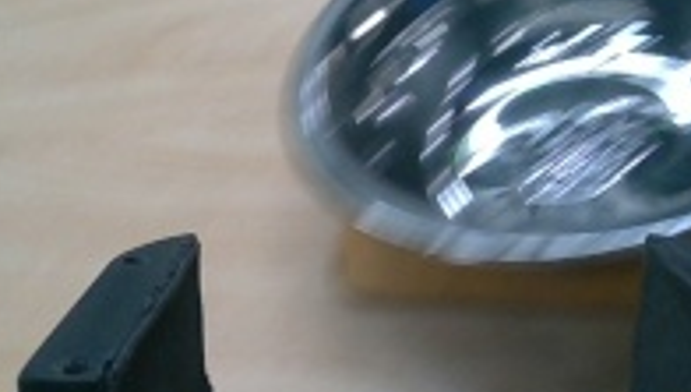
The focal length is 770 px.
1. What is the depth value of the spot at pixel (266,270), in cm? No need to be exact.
23 centimeters
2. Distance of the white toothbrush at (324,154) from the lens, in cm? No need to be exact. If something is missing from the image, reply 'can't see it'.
can't see it
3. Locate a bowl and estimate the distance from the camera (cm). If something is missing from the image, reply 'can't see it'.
(611,51), 21 centimeters
